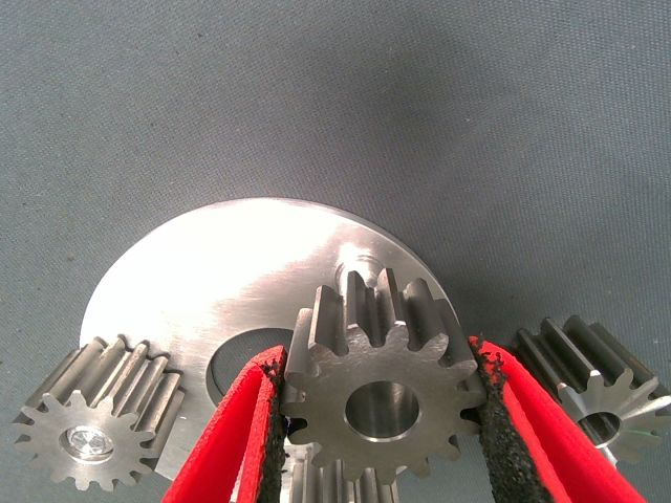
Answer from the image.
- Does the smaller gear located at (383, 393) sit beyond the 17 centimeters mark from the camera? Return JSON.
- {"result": false}
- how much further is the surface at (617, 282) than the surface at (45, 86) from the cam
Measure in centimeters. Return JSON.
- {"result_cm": 3.4}
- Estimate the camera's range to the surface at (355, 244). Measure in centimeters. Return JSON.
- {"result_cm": 12.7}
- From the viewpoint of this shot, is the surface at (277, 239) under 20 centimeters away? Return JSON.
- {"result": true}
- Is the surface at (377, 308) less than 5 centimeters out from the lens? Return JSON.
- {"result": false}
